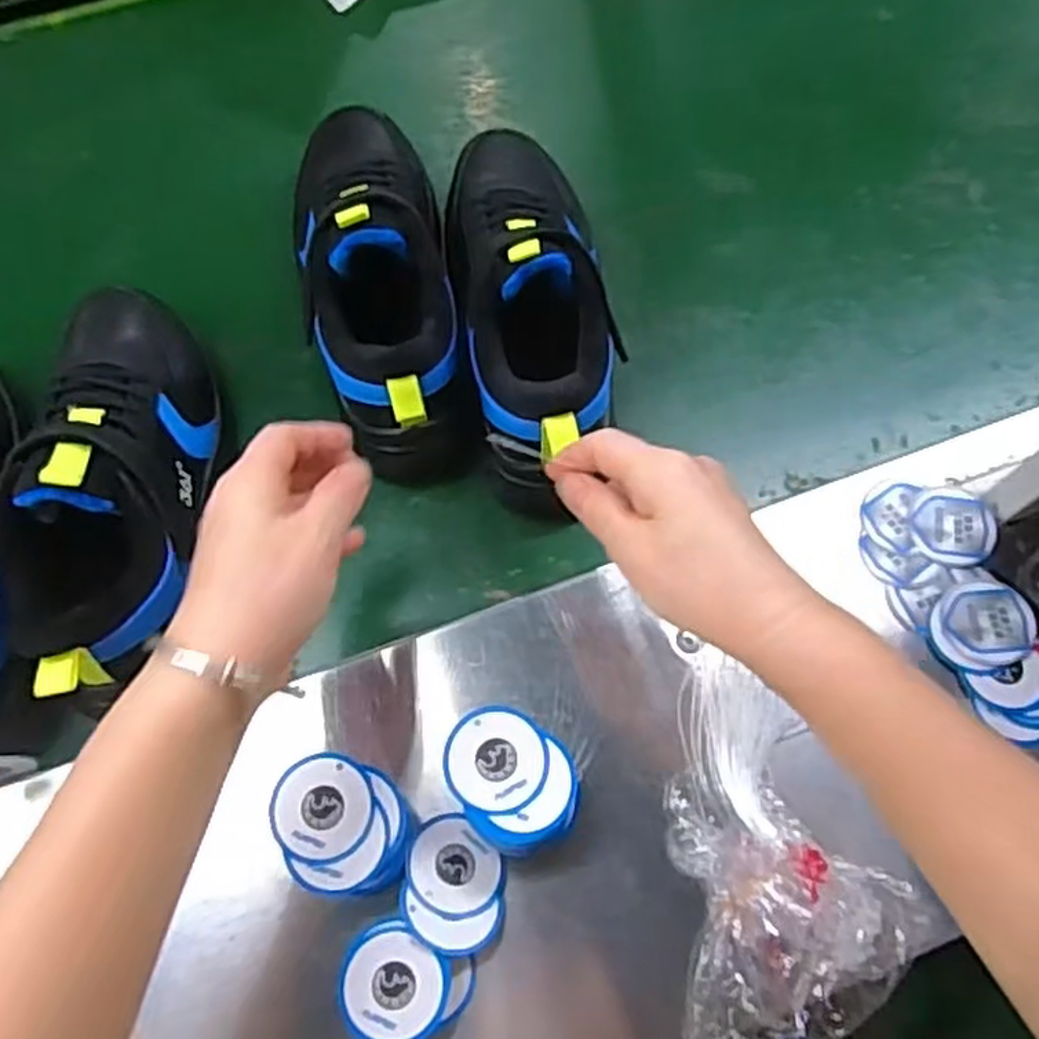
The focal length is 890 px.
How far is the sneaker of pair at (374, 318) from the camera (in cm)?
53.2
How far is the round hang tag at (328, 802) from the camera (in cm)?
41.5
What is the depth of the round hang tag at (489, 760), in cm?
41.7
